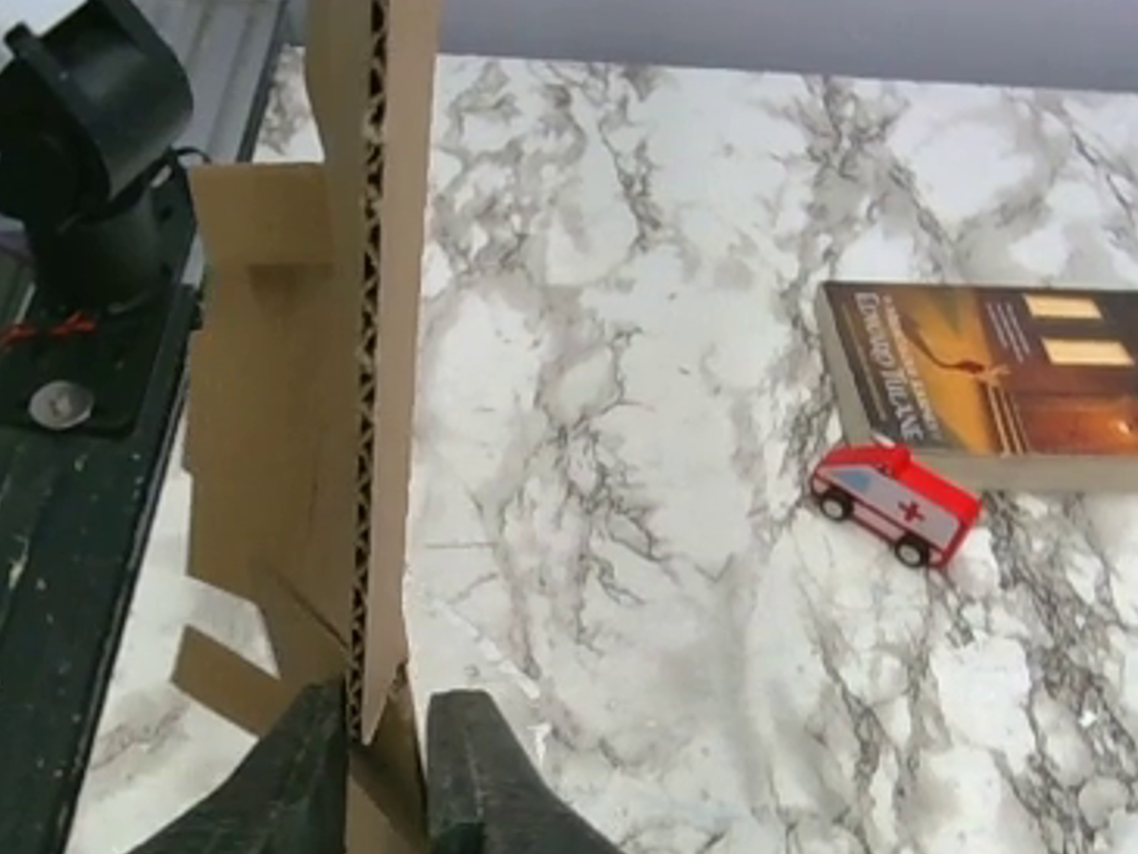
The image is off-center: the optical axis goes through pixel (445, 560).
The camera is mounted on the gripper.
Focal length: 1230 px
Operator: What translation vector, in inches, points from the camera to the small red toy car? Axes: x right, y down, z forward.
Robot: (7.8, -0.9, 20.6)
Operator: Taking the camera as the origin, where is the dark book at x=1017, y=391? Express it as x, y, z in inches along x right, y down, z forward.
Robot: (10.7, -3.2, 22.8)
